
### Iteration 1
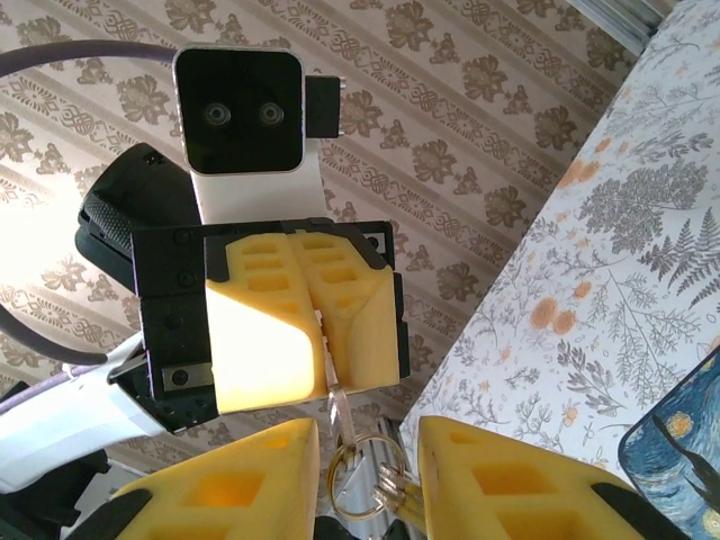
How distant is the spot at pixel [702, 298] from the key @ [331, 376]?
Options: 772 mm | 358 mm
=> 358 mm
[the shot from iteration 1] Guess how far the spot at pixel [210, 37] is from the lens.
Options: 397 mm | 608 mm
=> 608 mm
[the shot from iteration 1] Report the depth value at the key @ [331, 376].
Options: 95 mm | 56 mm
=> 95 mm

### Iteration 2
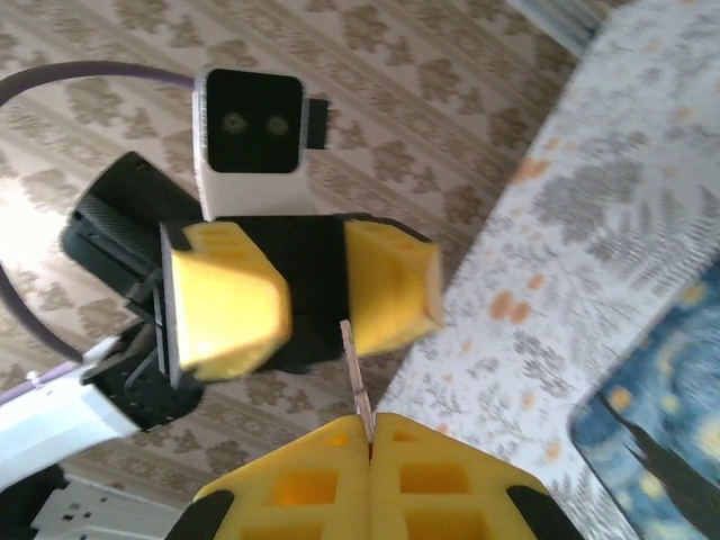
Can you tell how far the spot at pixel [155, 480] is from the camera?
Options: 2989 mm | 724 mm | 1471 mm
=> 724 mm
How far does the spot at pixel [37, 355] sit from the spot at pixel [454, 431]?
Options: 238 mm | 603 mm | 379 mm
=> 603 mm
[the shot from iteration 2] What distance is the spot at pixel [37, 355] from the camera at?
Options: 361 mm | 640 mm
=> 640 mm
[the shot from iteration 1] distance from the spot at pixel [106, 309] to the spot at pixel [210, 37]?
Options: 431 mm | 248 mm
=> 431 mm
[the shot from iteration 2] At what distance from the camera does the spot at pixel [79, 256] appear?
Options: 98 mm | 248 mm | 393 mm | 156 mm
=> 248 mm
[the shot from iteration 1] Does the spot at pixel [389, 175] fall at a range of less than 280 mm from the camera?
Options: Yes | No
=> No
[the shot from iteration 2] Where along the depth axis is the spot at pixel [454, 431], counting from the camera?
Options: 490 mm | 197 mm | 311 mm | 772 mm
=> 490 mm
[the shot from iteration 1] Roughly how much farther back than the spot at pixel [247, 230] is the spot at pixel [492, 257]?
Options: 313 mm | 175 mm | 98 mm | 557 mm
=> 557 mm
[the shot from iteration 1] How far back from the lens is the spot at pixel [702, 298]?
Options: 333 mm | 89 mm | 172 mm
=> 333 mm
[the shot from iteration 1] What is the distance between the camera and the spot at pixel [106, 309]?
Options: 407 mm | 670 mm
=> 670 mm
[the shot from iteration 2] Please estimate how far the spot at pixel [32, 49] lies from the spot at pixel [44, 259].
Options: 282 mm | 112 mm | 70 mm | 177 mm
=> 282 mm
